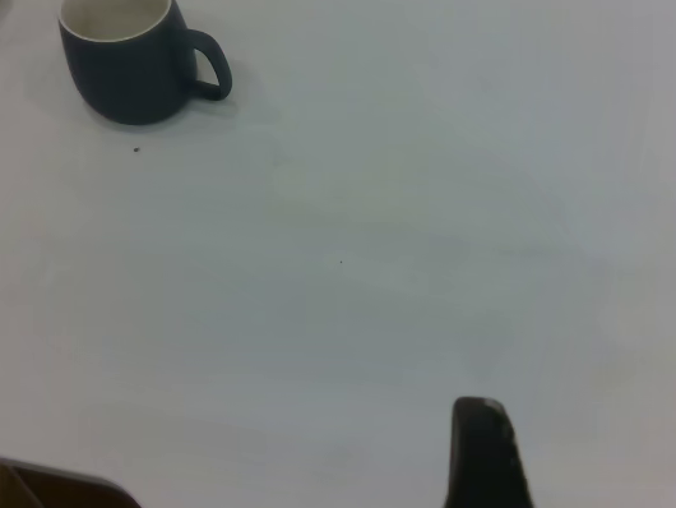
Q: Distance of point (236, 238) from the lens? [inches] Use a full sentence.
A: Point (236, 238) is at a depth of 21.8 in.
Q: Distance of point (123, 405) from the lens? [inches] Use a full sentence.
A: Point (123, 405) is at a depth of 19.3 in.
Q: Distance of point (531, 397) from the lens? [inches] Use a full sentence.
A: Point (531, 397) is at a depth of 19.3 in.
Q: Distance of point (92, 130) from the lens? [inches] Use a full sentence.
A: Point (92, 130) is at a depth of 23.9 in.
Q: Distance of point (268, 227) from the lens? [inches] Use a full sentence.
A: Point (268, 227) is at a depth of 22.0 in.
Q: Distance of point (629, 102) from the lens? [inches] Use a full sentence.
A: Point (629, 102) is at a depth of 24.2 in.
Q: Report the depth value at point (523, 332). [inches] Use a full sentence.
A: Point (523, 332) has a depth from the camera of 20.2 in.
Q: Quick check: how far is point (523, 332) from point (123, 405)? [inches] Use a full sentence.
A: The distance of point (523, 332) from point (123, 405) is about 10.3 in.
